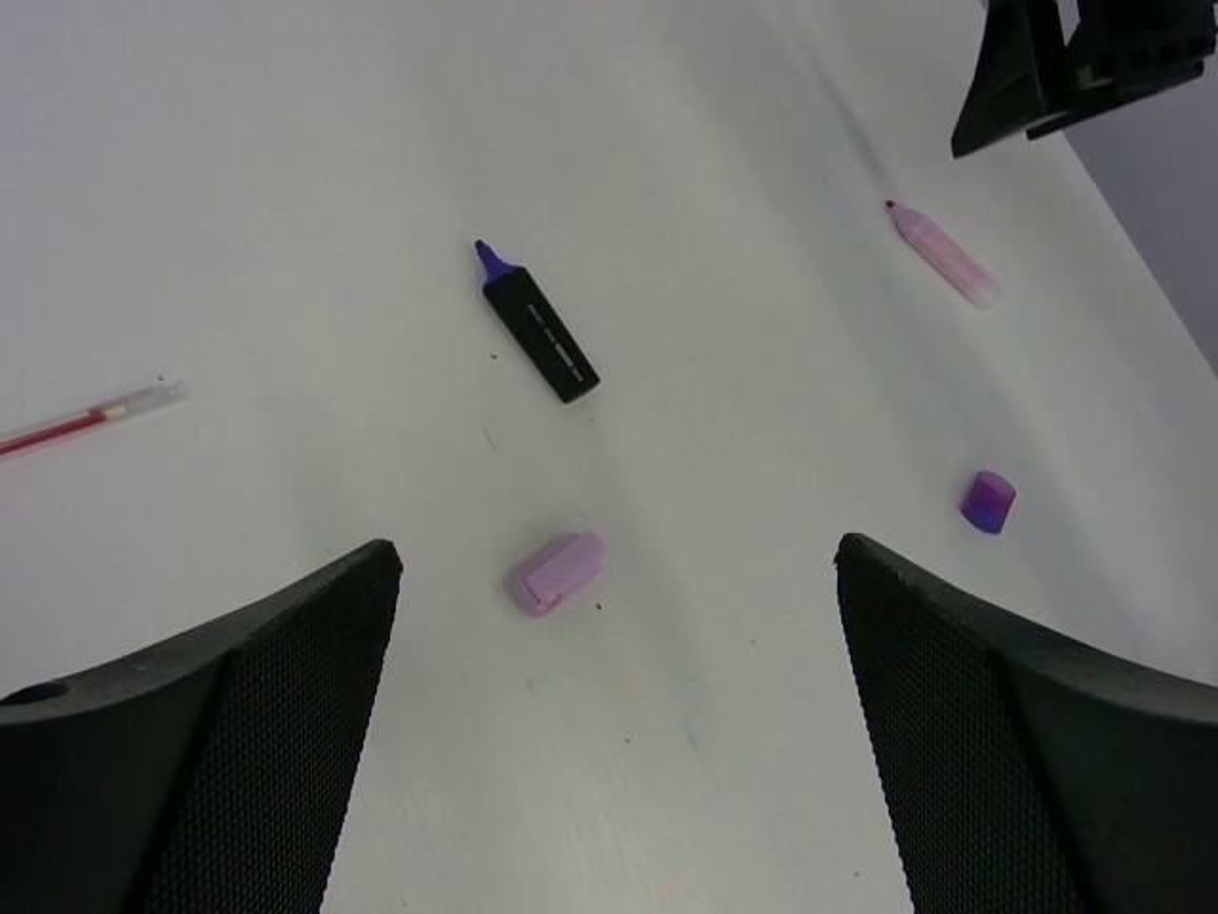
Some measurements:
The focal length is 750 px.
If you counted objects on each side of the photo's vertical midline, which side's count, right or left, would leave out the pale pink marker at (923, 237)? left
If tape were laid horizontally from the left edge of the picture, which would it reach only using more tape, the small stubby purple cap at (568, 562) or the pale pink marker at (923, 237)? the pale pink marker
If the only one of the pale pink marker at (923, 237) and the small stubby purple cap at (568, 562) left unmoved is the one nearest the lens, is the small stubby purple cap at (568, 562) left unmoved? yes
If depth is the z coordinate along the optical axis, pointing away from the lens, is the depth of the small stubby purple cap at (568, 562) lower than that of the pale pink marker at (923, 237)? yes
